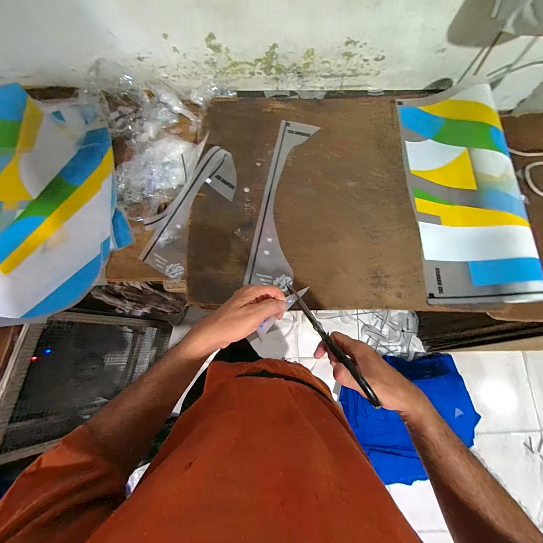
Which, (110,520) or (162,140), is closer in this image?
(110,520)

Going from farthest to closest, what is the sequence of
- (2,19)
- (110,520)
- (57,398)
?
(57,398) → (2,19) → (110,520)

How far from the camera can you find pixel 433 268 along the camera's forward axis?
600mm

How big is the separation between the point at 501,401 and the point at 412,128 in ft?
4.918

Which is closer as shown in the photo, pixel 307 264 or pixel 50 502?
pixel 50 502

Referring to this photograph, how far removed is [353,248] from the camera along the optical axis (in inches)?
23.88

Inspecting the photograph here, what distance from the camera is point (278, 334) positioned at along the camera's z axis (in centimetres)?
133.6

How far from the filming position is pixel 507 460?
1.253 metres

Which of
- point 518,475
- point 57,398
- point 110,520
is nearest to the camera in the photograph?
point 110,520

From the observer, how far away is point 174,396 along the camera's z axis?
32.4cm

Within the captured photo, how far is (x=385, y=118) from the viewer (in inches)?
27.65

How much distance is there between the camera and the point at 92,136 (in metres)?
0.687

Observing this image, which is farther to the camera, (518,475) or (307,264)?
(518,475)

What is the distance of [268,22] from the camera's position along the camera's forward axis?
613 millimetres

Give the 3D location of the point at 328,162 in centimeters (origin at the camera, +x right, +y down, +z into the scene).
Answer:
(15.7, -29.9, 67.1)

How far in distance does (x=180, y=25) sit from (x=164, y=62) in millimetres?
119

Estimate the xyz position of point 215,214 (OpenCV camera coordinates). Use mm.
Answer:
(-142, -145, 625)

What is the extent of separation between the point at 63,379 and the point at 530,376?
2.253 metres

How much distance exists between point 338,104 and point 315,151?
193 mm

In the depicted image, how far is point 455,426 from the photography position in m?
1.121

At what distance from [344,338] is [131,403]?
295 mm

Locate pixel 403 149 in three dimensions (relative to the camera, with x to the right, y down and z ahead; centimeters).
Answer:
(36.7, -33.8, 67.7)

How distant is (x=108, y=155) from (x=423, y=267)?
35.38 inches
